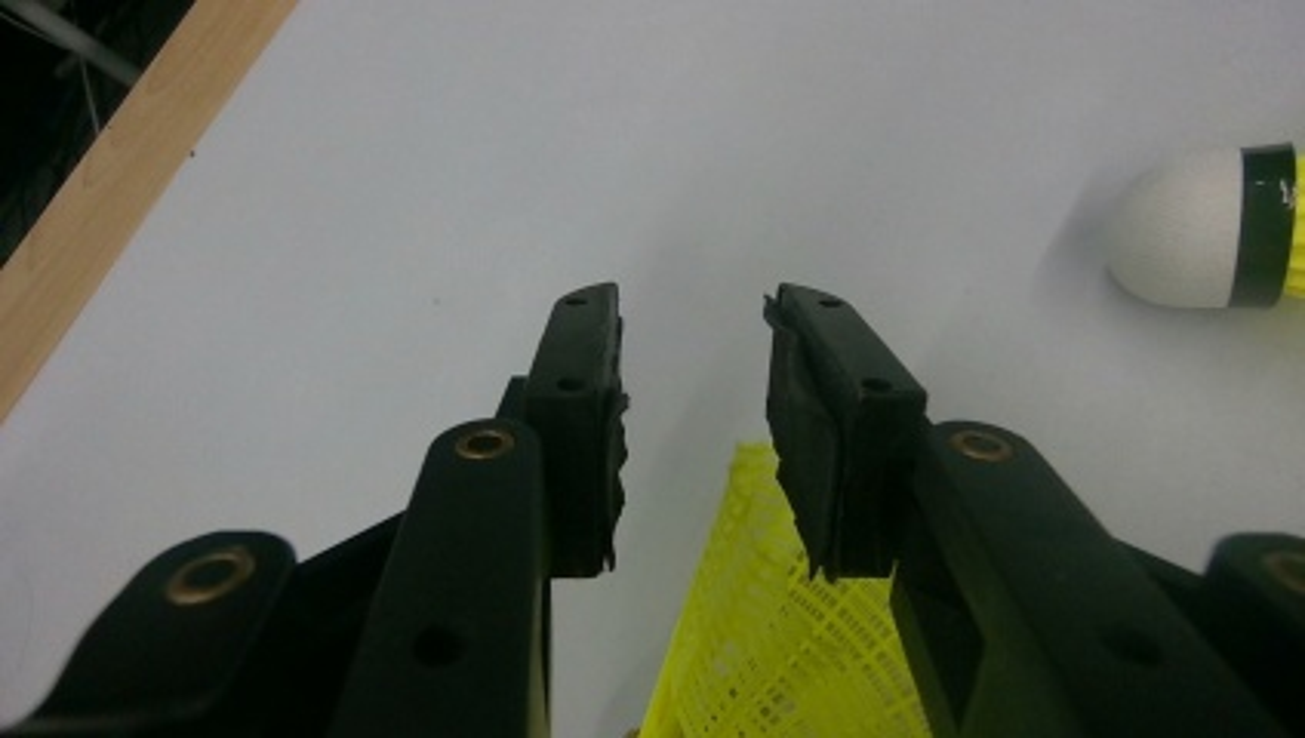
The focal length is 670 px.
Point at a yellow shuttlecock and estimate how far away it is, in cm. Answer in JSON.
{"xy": [1208, 226], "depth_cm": 10.5}
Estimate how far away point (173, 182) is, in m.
0.236
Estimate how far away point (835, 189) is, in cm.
15.5
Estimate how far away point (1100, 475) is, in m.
0.123
